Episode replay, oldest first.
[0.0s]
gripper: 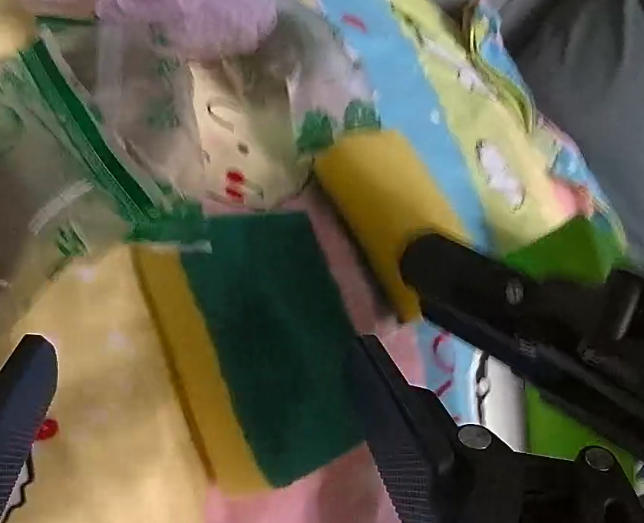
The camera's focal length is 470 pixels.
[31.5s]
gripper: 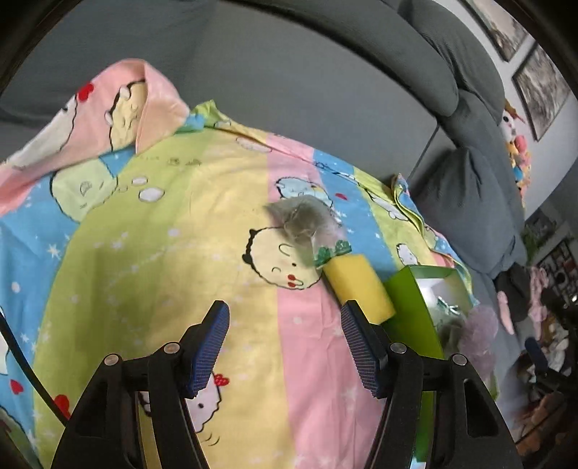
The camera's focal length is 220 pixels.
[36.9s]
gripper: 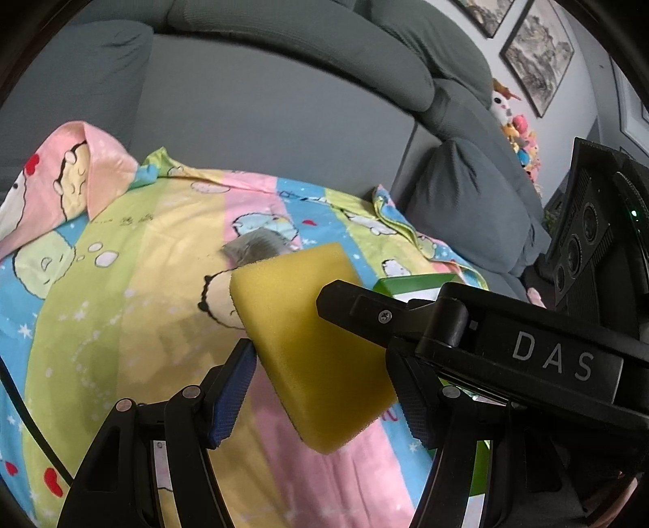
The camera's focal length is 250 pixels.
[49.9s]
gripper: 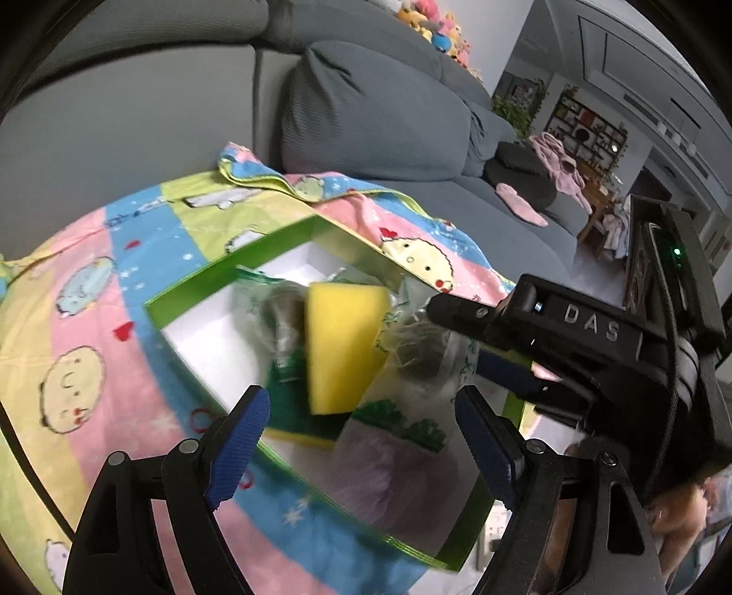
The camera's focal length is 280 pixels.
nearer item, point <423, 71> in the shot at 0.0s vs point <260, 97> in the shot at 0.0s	point <260, 97> in the shot at 0.0s
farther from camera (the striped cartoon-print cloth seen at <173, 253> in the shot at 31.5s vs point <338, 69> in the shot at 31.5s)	point <338, 69> in the shot at 31.5s
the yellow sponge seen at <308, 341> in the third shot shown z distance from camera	108 mm
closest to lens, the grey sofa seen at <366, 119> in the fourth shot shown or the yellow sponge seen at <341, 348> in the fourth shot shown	the yellow sponge
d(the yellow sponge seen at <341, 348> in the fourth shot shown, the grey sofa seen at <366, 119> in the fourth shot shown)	520 mm
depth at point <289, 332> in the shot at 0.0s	148 mm
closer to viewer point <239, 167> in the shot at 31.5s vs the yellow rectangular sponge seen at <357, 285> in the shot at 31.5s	the yellow rectangular sponge seen at <357, 285> in the shot at 31.5s
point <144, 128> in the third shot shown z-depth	358 mm
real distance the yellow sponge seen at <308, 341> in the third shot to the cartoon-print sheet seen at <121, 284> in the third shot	234 mm
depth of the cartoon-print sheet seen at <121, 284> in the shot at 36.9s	208 mm
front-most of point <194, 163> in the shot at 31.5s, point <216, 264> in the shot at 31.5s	point <216, 264> in the shot at 31.5s
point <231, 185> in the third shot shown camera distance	463 mm
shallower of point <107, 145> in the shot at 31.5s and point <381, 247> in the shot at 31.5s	point <107, 145> in the shot at 31.5s
